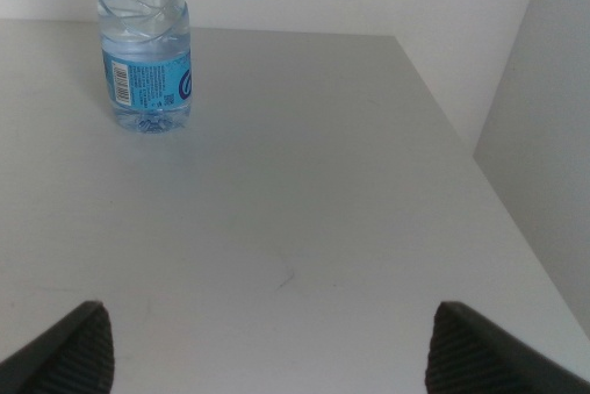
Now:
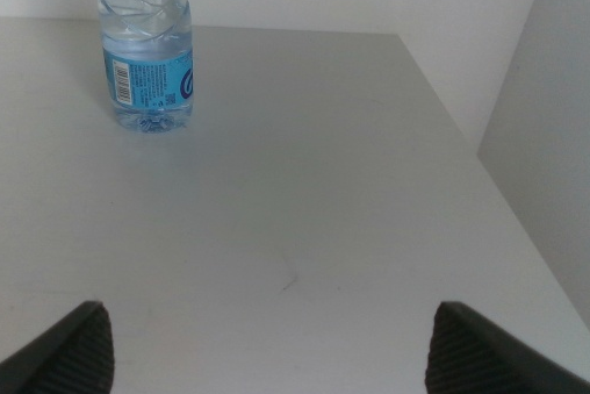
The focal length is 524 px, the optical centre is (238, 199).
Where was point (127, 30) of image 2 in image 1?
[126, 32]
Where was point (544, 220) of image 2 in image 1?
[539, 220]
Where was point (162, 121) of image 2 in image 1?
[160, 121]
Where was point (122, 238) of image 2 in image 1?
[121, 237]
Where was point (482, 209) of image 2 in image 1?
[477, 208]
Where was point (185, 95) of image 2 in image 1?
[183, 96]
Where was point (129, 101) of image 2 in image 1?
[128, 102]
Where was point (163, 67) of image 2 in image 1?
[161, 69]
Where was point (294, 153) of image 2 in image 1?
[291, 154]
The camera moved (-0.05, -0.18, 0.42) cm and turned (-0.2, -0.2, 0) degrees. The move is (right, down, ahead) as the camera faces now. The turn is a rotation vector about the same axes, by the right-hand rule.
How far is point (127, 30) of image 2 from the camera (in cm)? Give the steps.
In image 1: (126, 32)
Lens distortion: small
Without the rotation = (126, 32) rotated by (0.2, 0.2, 0) degrees = (128, 30)
Shift in x = 128 − 127 = 1 px, too small to triangulate
Estimated depth ≈ 36.6 cm
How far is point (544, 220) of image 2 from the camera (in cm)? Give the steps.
In image 1: (539, 220)
Lens distortion: small
Without the rotation = (539, 220) rotated by (0.2, 0.2, 0) degrees = (541, 218)
Shift in x = 541 − 544 = -3 px, too small to triangulate
Estimated depth ≈ 57.8 cm
